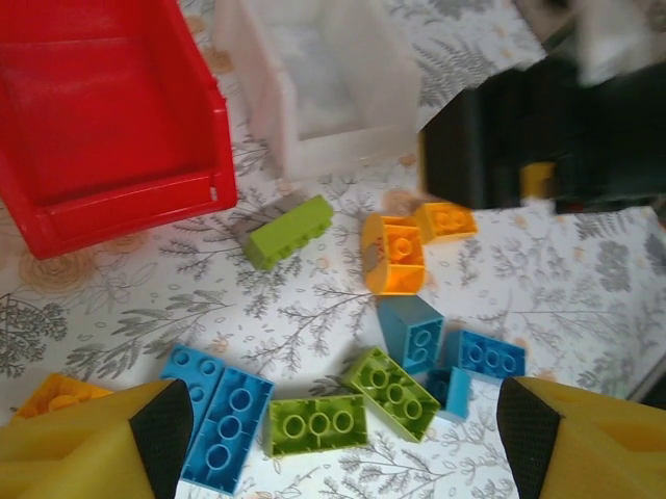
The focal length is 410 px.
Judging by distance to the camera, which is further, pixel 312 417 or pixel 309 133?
pixel 309 133

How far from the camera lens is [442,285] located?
13.69 inches

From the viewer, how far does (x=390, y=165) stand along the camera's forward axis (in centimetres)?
37.3

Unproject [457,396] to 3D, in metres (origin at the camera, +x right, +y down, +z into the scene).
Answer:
(0.085, 0.103, 0.285)

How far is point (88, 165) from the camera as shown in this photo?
27.2cm

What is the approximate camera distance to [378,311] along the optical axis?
0.316 m

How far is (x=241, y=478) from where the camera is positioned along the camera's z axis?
24.4 cm

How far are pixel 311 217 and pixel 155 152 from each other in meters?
0.123

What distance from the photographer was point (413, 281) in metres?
0.299

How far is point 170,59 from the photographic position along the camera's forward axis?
276mm

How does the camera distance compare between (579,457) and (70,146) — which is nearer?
(579,457)

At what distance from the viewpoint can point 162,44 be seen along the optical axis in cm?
27.9

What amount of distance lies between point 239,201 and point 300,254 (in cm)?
6.1

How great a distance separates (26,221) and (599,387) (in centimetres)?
46.1

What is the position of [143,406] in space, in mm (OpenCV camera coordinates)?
(-36, 29, 75)

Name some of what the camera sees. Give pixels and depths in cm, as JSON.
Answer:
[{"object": "red bin", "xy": [105, 203], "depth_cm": 22.8}]

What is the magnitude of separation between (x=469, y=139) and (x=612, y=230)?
1.208ft

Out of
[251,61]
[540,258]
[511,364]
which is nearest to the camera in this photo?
[251,61]
